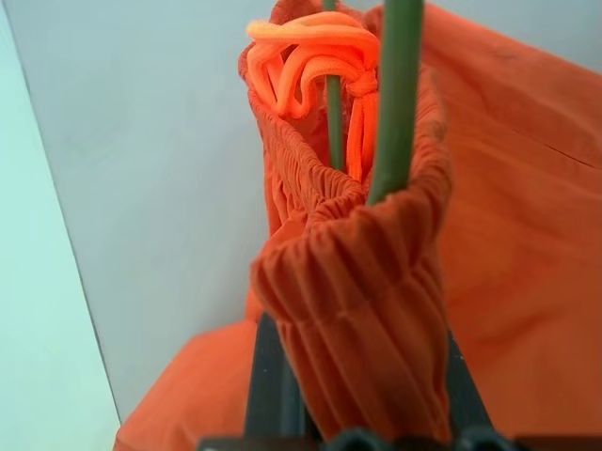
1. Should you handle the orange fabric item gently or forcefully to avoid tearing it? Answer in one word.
Gently
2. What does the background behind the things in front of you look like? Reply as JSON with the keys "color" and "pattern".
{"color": "pale grey", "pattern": "plain"}
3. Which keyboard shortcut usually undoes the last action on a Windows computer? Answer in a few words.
Ctrl plus Z
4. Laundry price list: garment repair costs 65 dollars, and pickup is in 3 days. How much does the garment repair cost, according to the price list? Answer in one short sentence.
The garment repair costs 65 dollars.
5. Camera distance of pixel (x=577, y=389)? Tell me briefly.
Approximately 144 mm.
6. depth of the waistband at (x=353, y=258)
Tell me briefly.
Its depth is about 66 mm.
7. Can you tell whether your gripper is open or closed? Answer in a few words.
Not clearly; fabric hides it.
